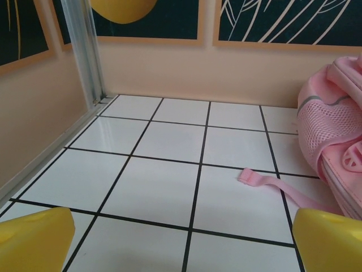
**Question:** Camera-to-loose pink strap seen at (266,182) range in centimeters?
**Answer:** 26.7 centimeters

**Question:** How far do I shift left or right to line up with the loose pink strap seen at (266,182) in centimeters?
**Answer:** 10.1 centimeters right

